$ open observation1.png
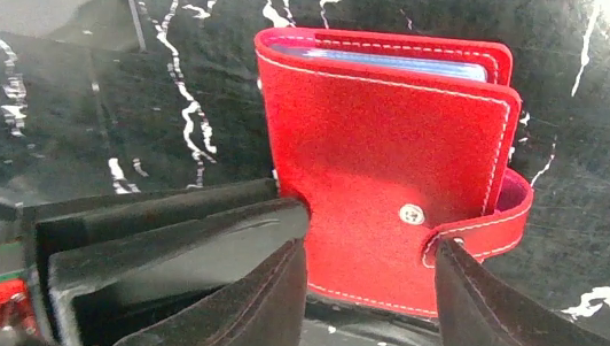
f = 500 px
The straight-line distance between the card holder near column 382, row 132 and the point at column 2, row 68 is one hundred fifty-four millimetres.
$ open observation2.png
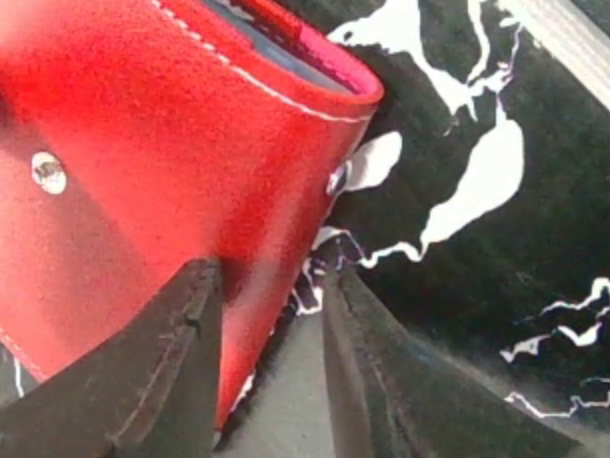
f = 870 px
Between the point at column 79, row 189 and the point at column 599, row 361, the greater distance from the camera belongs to the point at column 79, row 189.
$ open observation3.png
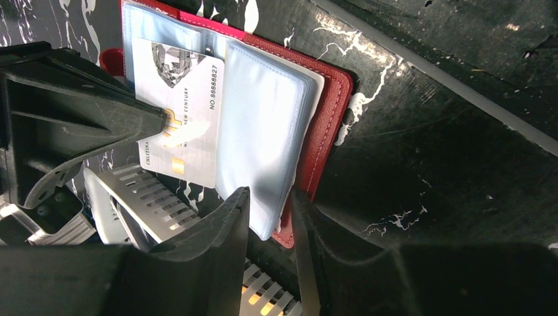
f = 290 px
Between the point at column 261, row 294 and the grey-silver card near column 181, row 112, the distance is one hundred twenty-six millimetres.
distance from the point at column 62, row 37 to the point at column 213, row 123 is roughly two hundred seventeen millimetres
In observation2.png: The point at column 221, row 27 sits one hundred twenty-nine millimetres from the camera.
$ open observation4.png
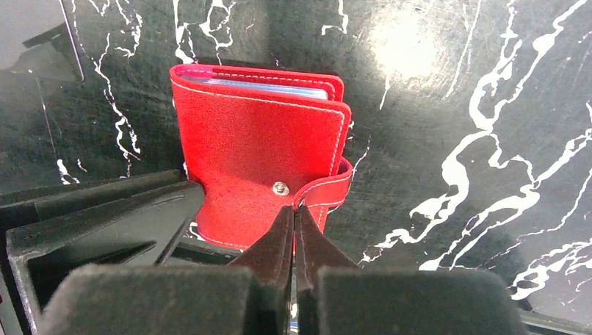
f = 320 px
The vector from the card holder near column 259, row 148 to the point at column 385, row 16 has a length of seventy-five millimetres.
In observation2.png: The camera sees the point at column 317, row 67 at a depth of one hundred thirty-four millimetres.
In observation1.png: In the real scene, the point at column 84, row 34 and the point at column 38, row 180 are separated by ninety-five millimetres, point to point.
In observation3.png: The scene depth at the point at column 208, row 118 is one hundred sixty-two millimetres.
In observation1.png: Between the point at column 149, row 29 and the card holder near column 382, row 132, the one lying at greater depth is the point at column 149, row 29.
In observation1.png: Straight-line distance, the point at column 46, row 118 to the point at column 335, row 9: one hundred thirty-six millimetres.
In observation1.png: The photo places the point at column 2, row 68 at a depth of two hundred eight millimetres.
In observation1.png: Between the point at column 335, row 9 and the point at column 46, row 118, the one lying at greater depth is the point at column 46, row 118.
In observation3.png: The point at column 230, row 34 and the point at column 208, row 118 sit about forty-seven millimetres from each other.
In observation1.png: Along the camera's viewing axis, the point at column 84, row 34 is one hundred eighty-four millimetres out.
